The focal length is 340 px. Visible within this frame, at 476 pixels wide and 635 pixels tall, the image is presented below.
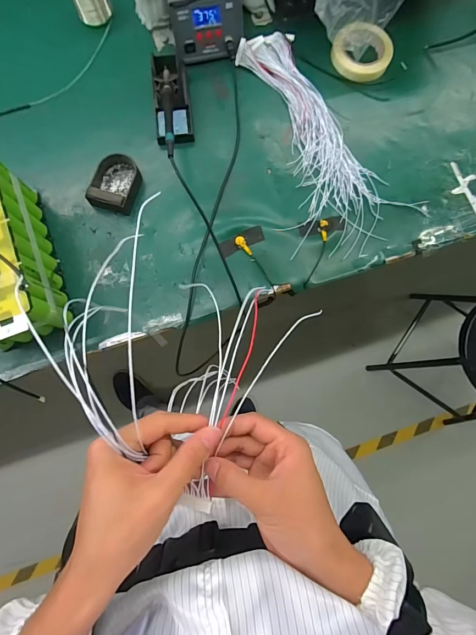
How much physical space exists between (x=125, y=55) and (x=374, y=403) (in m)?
1.295

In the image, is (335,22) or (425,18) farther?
(425,18)

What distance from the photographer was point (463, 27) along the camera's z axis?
2.404ft

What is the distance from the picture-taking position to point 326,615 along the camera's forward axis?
23.3 centimetres

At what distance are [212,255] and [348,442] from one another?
1.045 metres

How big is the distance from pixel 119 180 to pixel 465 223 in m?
0.650

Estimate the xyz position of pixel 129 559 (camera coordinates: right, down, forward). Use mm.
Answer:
(-69, 155, 221)

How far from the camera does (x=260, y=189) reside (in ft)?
2.100

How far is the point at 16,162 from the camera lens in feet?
2.051

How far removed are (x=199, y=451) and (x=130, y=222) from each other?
1.647ft

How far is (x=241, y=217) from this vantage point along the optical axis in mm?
632

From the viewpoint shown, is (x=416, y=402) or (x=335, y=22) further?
(x=416, y=402)

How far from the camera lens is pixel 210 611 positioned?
233mm

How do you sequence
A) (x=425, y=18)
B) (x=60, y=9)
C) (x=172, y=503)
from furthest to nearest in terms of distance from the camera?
(x=60, y=9) > (x=425, y=18) > (x=172, y=503)

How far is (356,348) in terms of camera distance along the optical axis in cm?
133.1

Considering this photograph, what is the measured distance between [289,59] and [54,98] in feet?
1.536

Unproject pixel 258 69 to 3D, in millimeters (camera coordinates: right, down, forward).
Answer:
(39, -485, 675)

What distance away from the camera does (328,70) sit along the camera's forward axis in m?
0.694

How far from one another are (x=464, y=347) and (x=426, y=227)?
1.540ft

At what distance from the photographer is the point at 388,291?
1290 mm

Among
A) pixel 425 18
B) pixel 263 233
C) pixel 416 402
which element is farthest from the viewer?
pixel 416 402

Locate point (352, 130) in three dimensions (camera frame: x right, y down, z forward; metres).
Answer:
(0.221, -0.362, 0.668)
